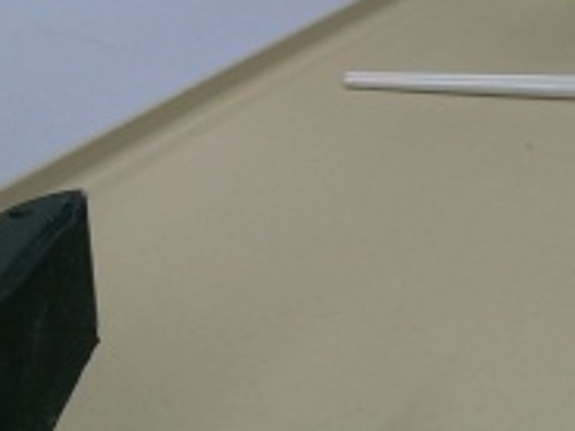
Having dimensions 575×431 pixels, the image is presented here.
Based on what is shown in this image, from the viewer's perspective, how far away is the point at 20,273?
77mm

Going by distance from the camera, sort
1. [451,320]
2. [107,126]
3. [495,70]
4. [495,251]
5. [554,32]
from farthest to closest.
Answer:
[554,32]
[495,70]
[107,126]
[495,251]
[451,320]

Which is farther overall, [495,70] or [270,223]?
[495,70]

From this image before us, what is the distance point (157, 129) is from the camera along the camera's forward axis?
27.9 cm

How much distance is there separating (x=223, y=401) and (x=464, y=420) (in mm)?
63

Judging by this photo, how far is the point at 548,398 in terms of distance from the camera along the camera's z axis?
179 millimetres

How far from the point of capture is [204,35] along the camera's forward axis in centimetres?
35.5

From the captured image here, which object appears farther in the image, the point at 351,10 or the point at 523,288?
the point at 351,10

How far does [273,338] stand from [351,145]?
10.0 cm

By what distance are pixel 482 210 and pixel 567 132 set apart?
0.06m

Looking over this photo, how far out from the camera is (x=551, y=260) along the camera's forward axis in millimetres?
216

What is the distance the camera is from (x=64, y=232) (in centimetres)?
8.9

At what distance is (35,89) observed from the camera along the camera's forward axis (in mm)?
321

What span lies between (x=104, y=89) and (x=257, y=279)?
0.15 metres

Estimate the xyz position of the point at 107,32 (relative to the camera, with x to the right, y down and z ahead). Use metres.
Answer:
(-0.098, -0.100, 0.366)

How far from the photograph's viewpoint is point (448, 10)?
36.0 cm

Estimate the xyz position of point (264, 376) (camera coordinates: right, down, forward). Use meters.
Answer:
(-0.007, 0.044, 0.189)

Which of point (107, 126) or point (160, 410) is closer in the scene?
point (160, 410)

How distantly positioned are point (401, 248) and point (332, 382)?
57 millimetres

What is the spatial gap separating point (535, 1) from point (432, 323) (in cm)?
23.8

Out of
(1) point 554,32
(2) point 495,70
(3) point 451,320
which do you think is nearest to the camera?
(3) point 451,320

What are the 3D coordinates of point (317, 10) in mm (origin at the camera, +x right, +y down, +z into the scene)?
(16, -114, 373)

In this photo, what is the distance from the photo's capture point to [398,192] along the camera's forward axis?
0.808 ft
